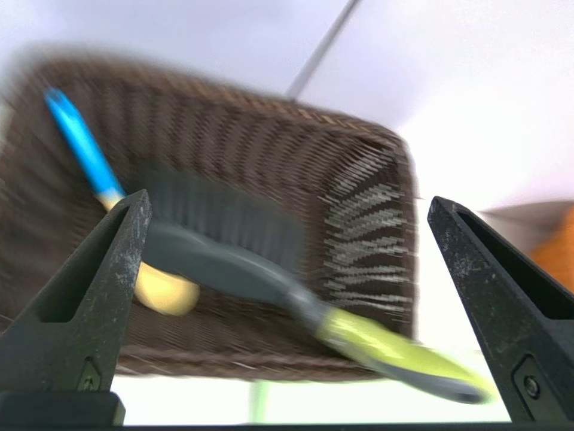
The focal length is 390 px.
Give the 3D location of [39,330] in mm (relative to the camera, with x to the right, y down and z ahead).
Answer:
(-46, 21, 68)

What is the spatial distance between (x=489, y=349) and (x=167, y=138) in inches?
11.55

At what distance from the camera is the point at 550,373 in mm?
75

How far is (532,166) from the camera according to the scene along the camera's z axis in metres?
0.370

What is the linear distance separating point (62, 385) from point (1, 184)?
0.685 ft

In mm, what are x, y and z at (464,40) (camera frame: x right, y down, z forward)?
(107, -106, 239)

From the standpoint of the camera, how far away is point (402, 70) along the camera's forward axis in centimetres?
26.6

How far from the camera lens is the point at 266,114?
0.300 metres

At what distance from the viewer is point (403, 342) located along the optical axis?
0.262m

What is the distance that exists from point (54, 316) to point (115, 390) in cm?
26.8

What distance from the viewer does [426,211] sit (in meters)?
0.458

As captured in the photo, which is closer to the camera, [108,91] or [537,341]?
[537,341]

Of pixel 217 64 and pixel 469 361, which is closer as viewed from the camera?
pixel 217 64

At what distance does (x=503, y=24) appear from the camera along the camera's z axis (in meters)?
0.227

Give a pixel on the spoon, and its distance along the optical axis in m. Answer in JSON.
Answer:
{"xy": [87, 150], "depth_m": 0.268}

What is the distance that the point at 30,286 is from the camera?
23.9cm

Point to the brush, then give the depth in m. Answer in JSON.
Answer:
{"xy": [239, 263], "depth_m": 0.269}

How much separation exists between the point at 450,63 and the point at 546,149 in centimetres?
15.2

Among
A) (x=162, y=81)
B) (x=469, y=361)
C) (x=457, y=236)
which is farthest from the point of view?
(x=469, y=361)
